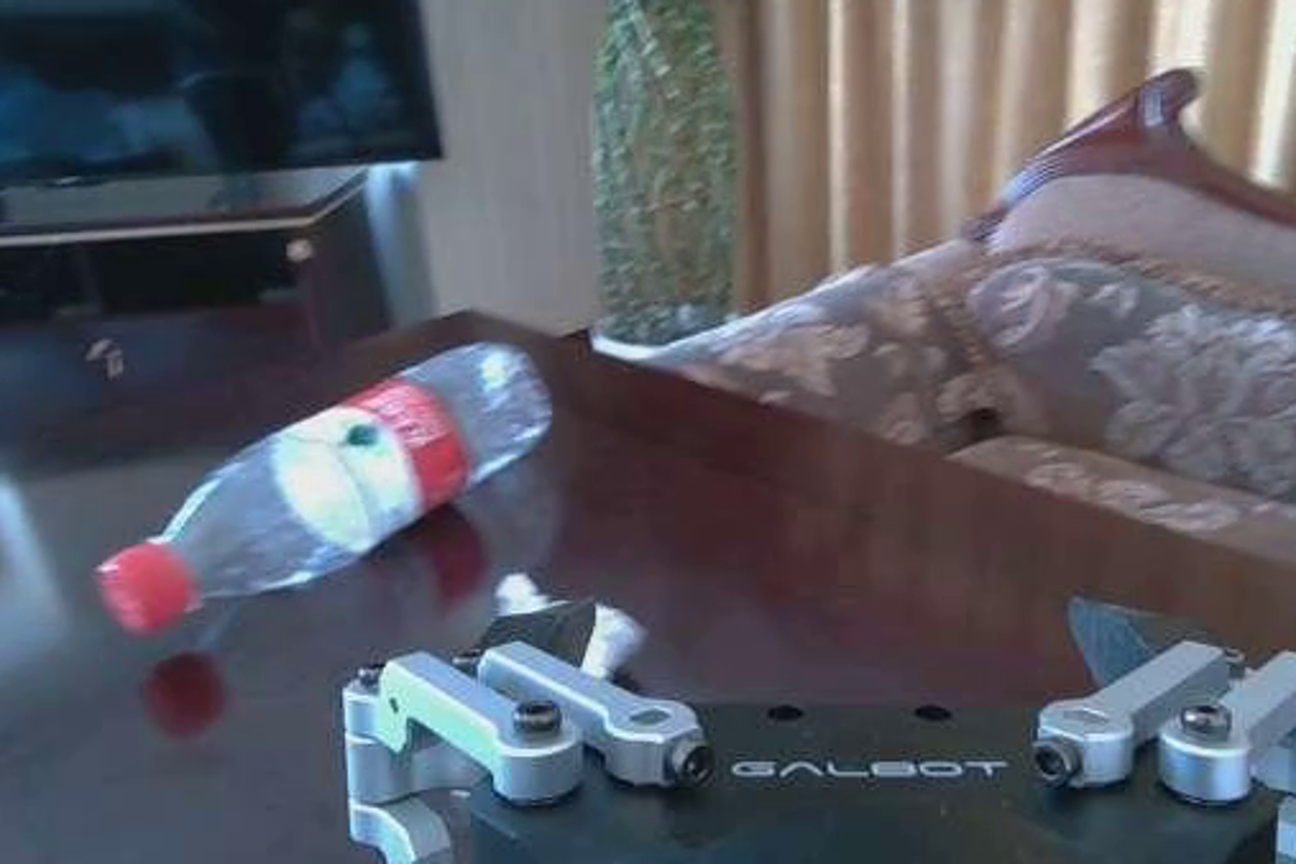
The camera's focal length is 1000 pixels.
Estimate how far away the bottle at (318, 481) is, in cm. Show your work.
True size ≈ 6.5 cm
Edge pixels: (290, 424), (357, 559)
Size in pixels = √((357 - 290)² + (559 - 424)²) = 151 px
Distance = focal length · true size / size in pixels = 1000 · 6.5 / 151 = 43.0 cm
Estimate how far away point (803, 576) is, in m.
0.42
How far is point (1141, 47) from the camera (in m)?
2.08
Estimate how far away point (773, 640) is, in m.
0.38
